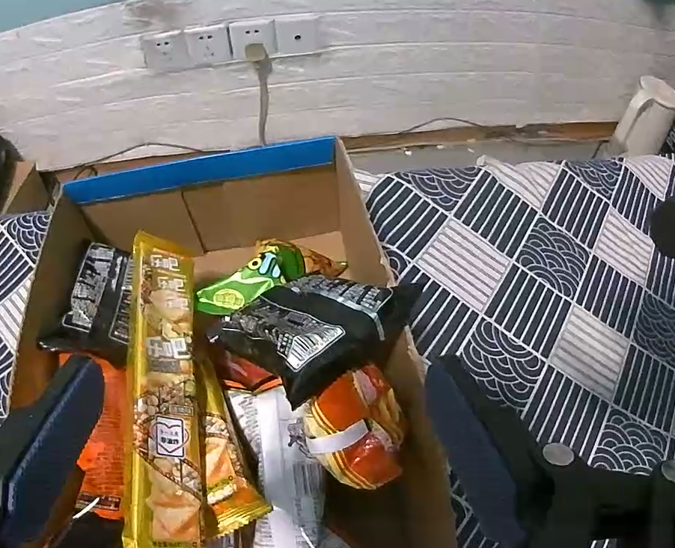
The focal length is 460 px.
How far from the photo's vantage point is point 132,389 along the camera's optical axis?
0.230 meters

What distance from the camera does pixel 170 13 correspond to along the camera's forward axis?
2.263 ft

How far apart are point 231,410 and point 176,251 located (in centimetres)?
11.5

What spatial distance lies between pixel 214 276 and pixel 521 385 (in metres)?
0.277

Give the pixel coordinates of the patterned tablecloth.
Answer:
[565,298]

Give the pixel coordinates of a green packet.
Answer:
(243, 291)

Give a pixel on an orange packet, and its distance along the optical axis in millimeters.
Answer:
(359, 433), 222 millimeters

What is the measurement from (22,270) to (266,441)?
32.8 cm

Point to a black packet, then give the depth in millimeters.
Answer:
(318, 328), 216 millimeters

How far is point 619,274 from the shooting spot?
1.368 feet

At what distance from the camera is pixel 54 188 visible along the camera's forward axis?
37.05 inches

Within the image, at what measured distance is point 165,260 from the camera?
29.3 centimetres

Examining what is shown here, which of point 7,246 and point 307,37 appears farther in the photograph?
point 307,37

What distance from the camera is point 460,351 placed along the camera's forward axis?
0.348 metres

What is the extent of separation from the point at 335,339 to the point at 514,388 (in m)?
0.205

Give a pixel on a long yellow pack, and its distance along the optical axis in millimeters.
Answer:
[165,403], 235 millimeters

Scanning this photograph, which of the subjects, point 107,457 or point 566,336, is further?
point 566,336

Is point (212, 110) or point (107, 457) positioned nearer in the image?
point (107, 457)

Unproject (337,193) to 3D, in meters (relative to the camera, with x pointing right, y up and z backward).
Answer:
(0.000, 0.066, -0.372)

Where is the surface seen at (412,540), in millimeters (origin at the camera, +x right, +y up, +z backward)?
(51, -161, -244)

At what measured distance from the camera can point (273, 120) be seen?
36.76 inches

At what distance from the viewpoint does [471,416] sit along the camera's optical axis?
0.304 feet
